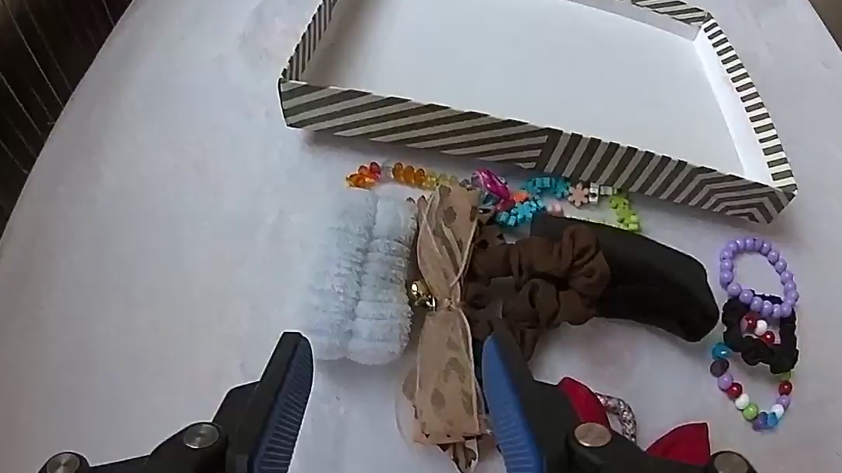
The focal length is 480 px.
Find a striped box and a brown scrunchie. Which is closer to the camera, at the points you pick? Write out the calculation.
Striped box: at (318, 107), depth ≈ 25.2 cm
Brown scrunchie: at (560, 277), depth ≈ 20.2 cm
Comparison: 20.2 < 25.2
Answer: brown scrunchie
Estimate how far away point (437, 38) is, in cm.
33.8
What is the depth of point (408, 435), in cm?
20.1
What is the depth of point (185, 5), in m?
0.354
